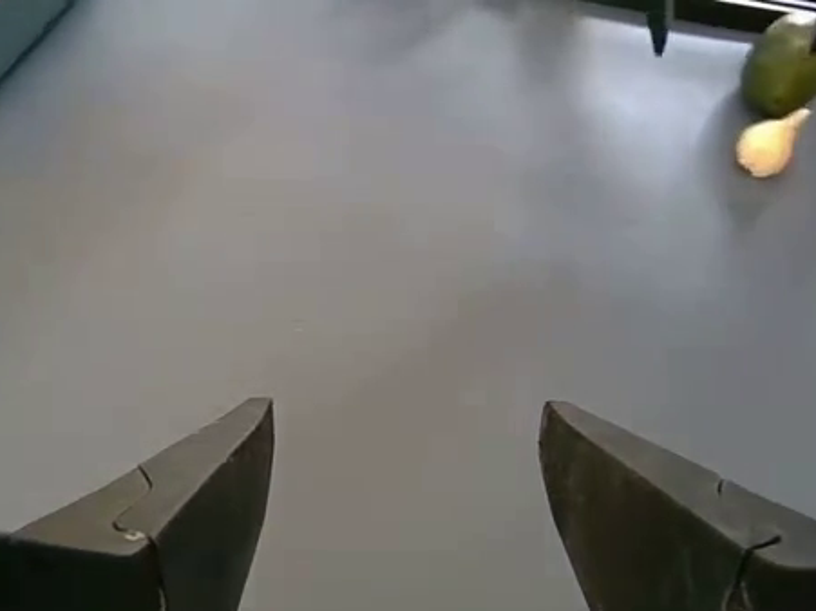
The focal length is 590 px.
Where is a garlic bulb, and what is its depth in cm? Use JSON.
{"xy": [766, 141], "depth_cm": 35.9}
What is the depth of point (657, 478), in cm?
7.3
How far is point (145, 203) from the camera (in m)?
0.341
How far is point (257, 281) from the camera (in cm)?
31.7
